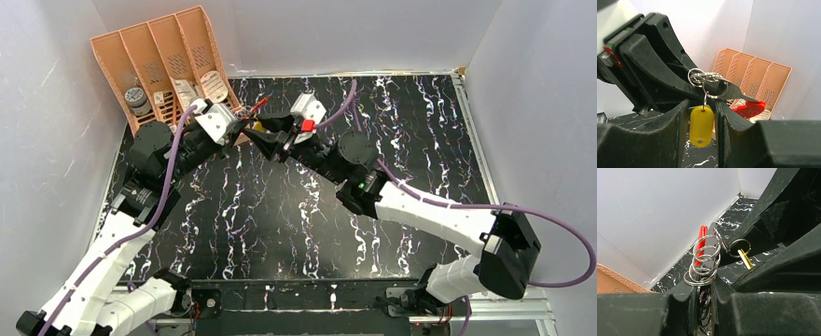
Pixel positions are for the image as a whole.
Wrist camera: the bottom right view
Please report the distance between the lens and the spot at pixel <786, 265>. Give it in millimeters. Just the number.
82
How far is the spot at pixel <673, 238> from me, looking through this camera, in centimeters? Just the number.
70.2
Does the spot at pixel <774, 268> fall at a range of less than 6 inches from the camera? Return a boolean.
True
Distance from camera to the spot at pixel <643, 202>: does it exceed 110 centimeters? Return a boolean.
False
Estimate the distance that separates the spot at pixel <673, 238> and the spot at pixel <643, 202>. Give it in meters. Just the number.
0.217
